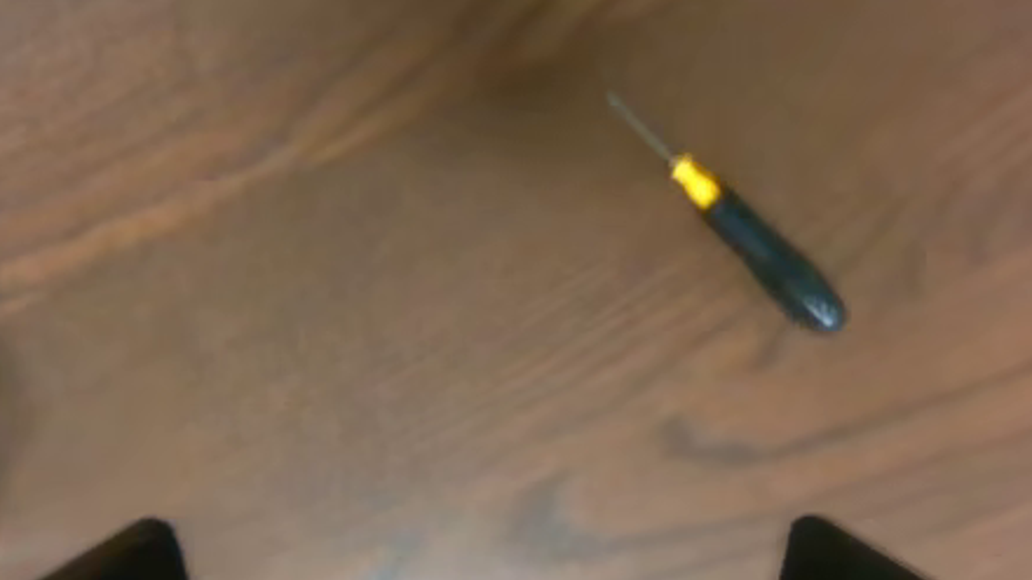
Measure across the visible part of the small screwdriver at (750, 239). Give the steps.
Real size ≈ 14.9 cm
Opposite edges: (606, 95), (840, 329)
Size in pixels = √((840 - 606)² + (329 - 95)²) = 331 px
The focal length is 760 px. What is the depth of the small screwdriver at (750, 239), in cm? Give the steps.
Depth = focal length × real size / size in pixels = 760 × 14.9 / 331 = 34.2 cm
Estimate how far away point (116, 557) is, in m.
0.079
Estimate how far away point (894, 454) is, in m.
0.330
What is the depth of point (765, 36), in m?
0.359
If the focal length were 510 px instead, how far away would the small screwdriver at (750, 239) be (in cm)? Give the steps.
Depth = focal length × real size / size in pixels = 510 × 14.9 / 331 = 23.0 cm
